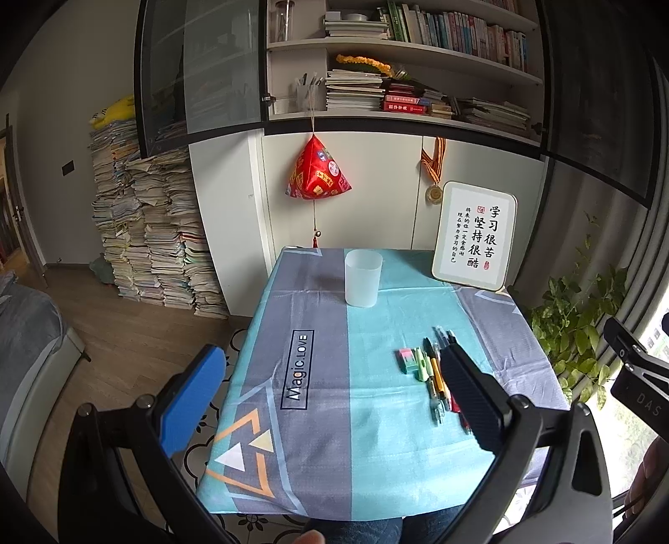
I need to know if point (217, 306) is closer than 910 millimetres to the camera. Yes or no? Answer: No
Tell me how far into the scene point (310, 448) sits, measured from the camera. Answer in mm. Answer: 283 millimetres
Depth to point (398, 204), please. Answer in mm. Answer: 847 millimetres
distance from camera to point (332, 343)? Answer in mm. Answer: 443 millimetres
So how far away from us is point (417, 419) in this picture? Answer in mm. Answer: 313 millimetres
how far apart point (310, 448) and point (398, 204)
Answer in mm. Answer: 774 millimetres
Find the real distance, not the image one, between point (393, 456) and point (332, 343). Answer in mm. Answer: 225 millimetres
How much distance lies between point (201, 257) and point (417, 419), point to point? Answer in mm. Answer: 1091 millimetres
